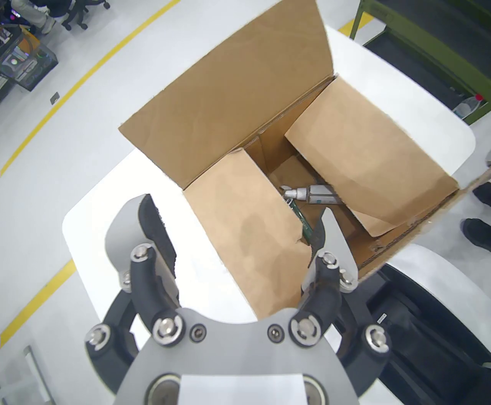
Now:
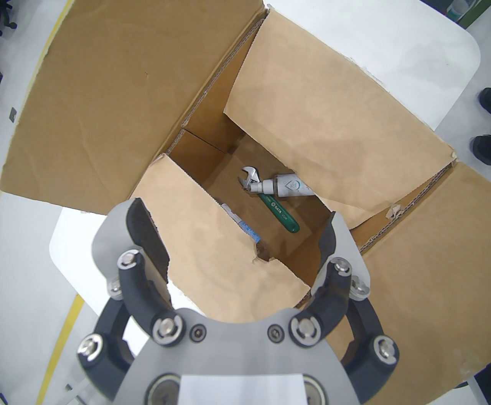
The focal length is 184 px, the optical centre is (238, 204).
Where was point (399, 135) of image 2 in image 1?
[418, 168]
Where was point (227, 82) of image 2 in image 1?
[295, 113]
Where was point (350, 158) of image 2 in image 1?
[381, 181]
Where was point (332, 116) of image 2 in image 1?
[371, 149]
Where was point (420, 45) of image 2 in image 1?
[433, 122]
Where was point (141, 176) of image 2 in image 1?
[216, 161]
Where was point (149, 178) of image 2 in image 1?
[223, 163]
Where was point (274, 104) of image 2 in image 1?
[327, 135]
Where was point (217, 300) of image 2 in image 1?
[256, 273]
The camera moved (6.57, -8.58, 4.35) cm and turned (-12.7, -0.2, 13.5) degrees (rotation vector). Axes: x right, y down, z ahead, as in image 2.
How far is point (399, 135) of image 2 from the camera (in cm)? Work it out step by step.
In image 1: (418, 168)
Lens distortion: too large to triangulate
Depth: about 16.3 cm
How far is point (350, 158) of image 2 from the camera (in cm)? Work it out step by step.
In image 1: (381, 181)
Lens distortion: small
Corrected for the turn = (381, 181) rotated by (12.7, 0.2, -13.5) degrees = (378, 101)
Disparity in y = 101 - 158 = -57 px
Pixels from centre = 101 - 204 = -103 px
Depth = (focal length * move down - pixels from centre * move ahead) / disparity = (184 * (-8.58) - (-103) * 4.35) / (-57) = (-1578.72 - (-448.05)) / (-57) = -1130.67 / (-57) = 19.8 cm
